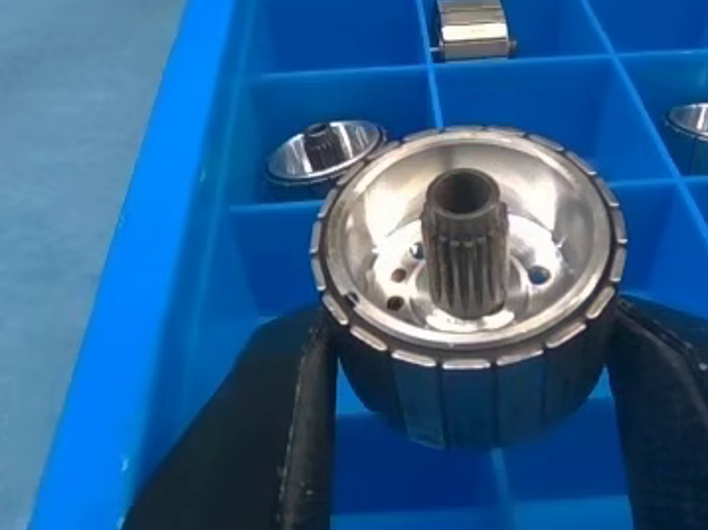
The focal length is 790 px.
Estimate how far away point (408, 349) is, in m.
0.090
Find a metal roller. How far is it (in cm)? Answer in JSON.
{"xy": [471, 281], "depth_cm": 9.2}
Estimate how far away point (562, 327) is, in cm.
9.0
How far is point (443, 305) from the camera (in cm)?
9.5
